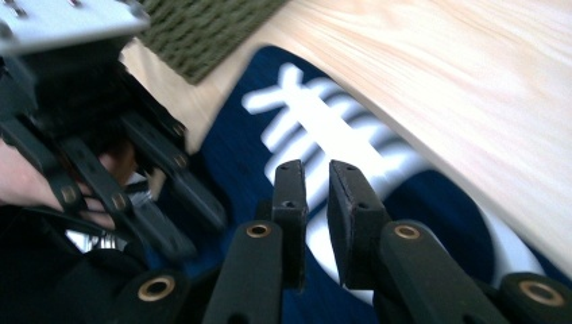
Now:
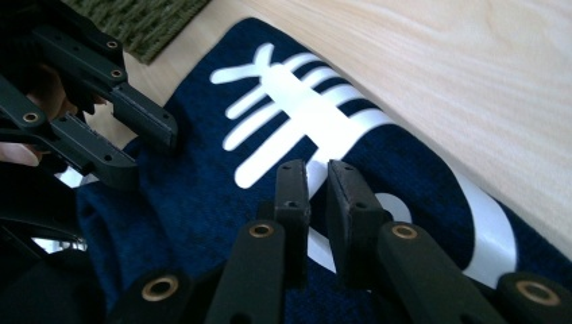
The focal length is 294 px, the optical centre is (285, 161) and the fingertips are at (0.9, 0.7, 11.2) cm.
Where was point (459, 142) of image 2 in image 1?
[496, 188]
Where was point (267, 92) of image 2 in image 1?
[299, 120]
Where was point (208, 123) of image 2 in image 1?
[249, 152]
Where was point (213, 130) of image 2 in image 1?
[254, 159]
